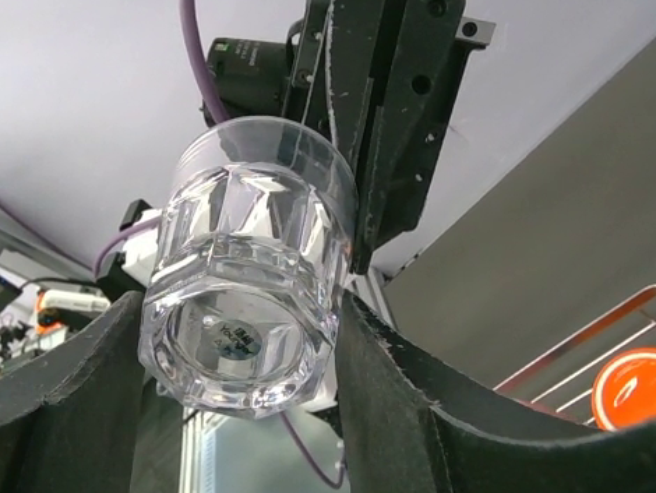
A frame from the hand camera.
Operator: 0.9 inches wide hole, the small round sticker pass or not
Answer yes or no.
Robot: yes
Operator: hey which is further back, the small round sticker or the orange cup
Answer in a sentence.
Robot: Comparing how far the small round sticker and the orange cup are from the camera, the farther is the orange cup.
